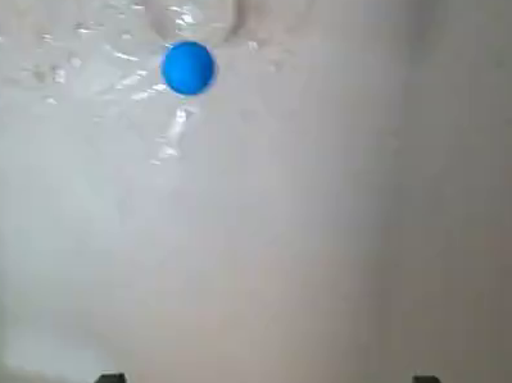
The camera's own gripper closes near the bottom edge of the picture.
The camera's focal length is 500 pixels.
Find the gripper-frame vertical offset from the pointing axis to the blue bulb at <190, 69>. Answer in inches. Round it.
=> Move 5 in up.
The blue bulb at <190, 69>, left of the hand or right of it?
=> From what I can see, left.
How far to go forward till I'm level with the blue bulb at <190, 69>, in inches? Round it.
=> Looks like 8 in.
